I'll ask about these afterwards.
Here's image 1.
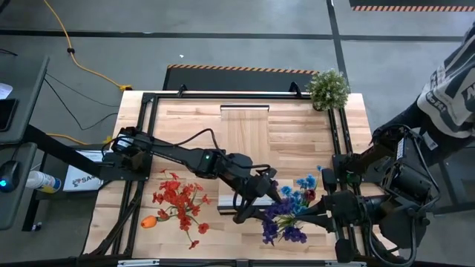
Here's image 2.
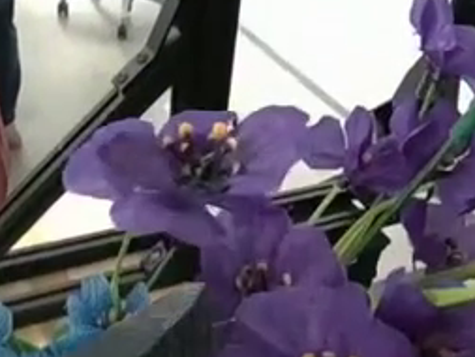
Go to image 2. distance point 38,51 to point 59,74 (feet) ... 0.7
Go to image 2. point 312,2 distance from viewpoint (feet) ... 12.0
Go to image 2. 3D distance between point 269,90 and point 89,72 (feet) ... 2.5
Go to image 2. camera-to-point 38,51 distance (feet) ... 9.1
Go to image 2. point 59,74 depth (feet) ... 8.7
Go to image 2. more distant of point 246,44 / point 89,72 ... point 246,44
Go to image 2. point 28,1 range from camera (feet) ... 10.7
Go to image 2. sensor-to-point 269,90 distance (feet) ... 9.0
